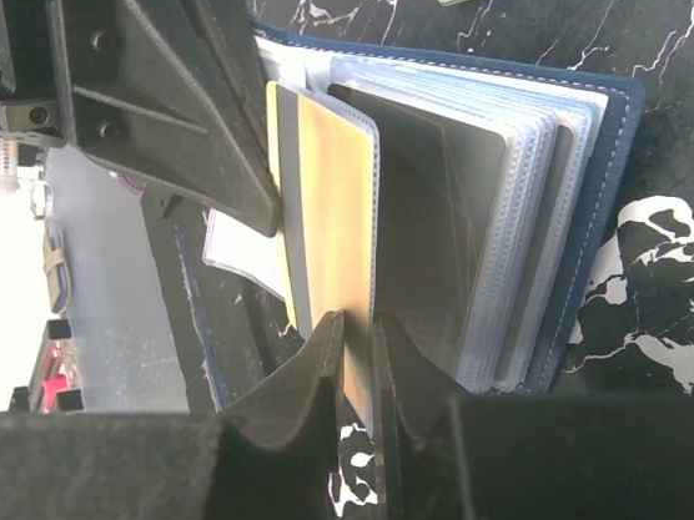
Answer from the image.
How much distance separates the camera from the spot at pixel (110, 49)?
17.1 centimeters.
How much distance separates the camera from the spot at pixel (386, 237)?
16.3 centimeters.
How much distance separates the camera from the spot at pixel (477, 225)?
13.9 centimeters.
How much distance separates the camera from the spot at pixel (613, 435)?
3.2 centimeters.
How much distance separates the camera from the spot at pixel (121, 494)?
3.1 centimeters.
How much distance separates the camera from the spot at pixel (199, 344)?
40.3 centimeters.
